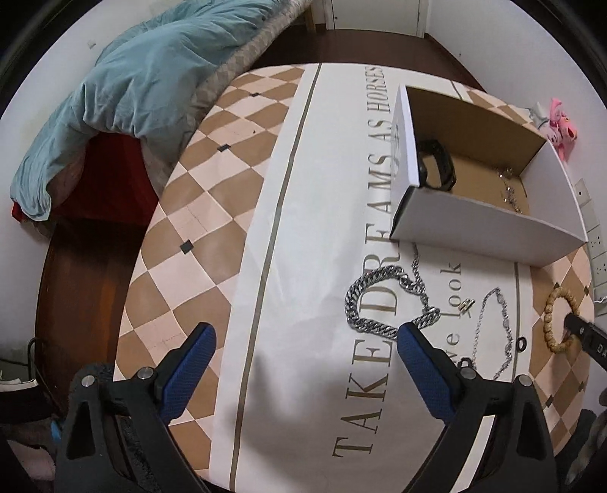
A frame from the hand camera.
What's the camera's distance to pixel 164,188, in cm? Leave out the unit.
22.8
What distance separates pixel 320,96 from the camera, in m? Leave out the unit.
0.248
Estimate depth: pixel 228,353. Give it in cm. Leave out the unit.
15.9
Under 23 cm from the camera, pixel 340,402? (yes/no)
yes
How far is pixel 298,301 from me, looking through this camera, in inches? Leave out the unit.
6.6
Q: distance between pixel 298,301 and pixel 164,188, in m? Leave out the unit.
0.204
